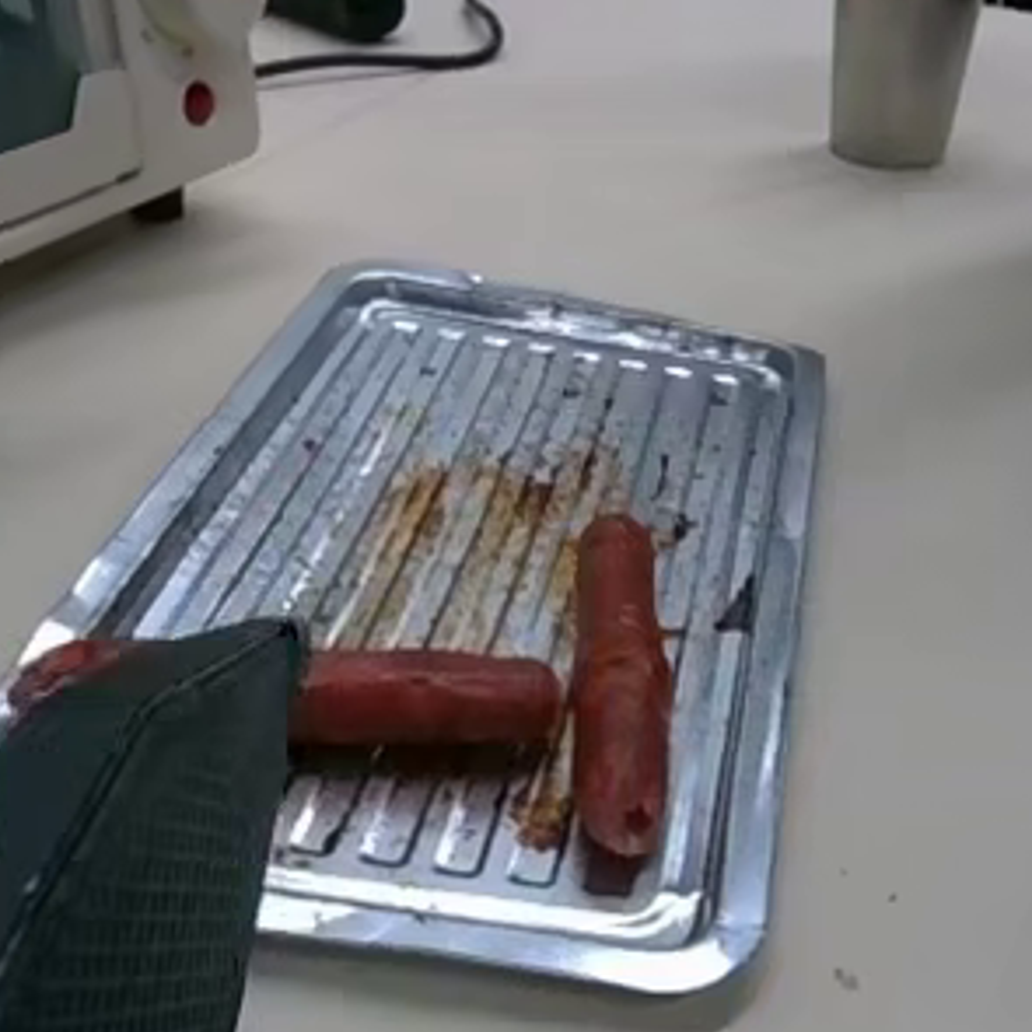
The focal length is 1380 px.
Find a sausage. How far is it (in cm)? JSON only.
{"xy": [620, 690], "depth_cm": 25.1}
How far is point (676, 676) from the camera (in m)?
0.272
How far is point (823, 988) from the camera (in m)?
0.218
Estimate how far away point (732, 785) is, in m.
0.248
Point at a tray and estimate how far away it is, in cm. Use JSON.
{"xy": [393, 481], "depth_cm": 32.1}
